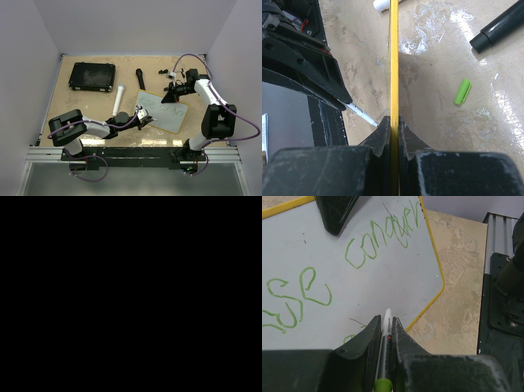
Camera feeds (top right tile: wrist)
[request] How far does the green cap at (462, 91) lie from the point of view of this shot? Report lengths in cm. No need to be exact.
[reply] The depth is 25 centimetres.
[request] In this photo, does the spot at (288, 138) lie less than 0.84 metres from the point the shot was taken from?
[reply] yes
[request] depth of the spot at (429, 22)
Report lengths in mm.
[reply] Estimated at 302 millimetres.
